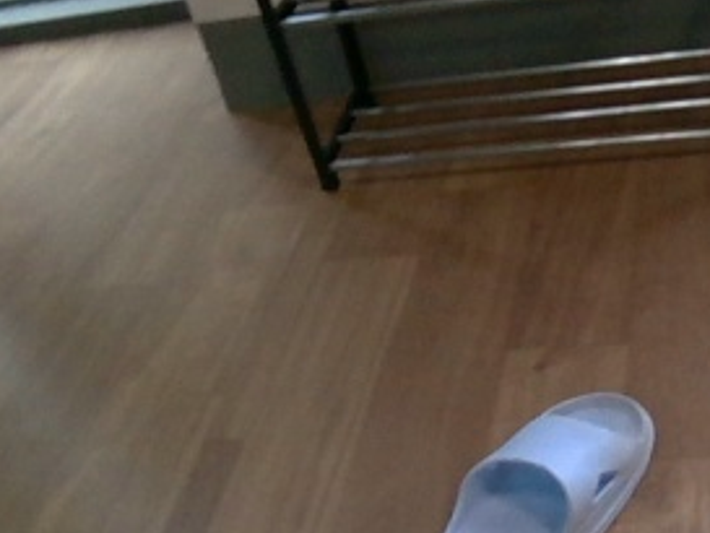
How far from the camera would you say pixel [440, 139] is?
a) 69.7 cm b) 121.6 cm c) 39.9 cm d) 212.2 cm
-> b)
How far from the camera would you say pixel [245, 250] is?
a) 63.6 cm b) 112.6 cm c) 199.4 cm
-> b)
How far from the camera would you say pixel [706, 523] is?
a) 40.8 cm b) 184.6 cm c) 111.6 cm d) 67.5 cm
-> d)
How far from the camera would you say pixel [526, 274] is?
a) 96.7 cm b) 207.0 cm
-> a)
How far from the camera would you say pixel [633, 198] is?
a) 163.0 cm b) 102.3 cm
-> b)
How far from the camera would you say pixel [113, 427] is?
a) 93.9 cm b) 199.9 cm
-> a)
